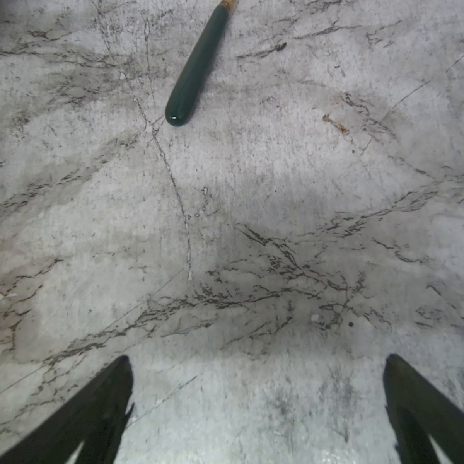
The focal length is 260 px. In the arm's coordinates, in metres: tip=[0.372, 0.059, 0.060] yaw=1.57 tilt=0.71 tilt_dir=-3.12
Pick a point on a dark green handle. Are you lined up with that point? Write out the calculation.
Dark green handle: pixel (181, 103)
Spot straight below the gripper: (261, 348)
Gap right in the image ~ -0.051 m
Gap up in the image ~ 0.133 m
Image right, in the arm's axes = (cos(yaw), sin(yaw)) = (cos(1.57), sin(1.57)) = (0.001, 1.000)
Image up, in the arm's axes = (-sin(yaw), cos(yaw)) = (-1.000, 0.001)
Move = gap right * image right + gap up * image up = -0.051 * (0.001, 1.000) + 0.133 * (-1.000, 0.001) = (-0.133, -0.051) m
Target = tip + move = (0.372, 0.059) + (-0.133, -0.051) = (0.239, 0.008) m
Distance to move = sqrt((-0.133)**2 + (-0.051)**2) = 0.142 m
Lined up (within 0.02 m)? 0.142 >= 0.02, so no
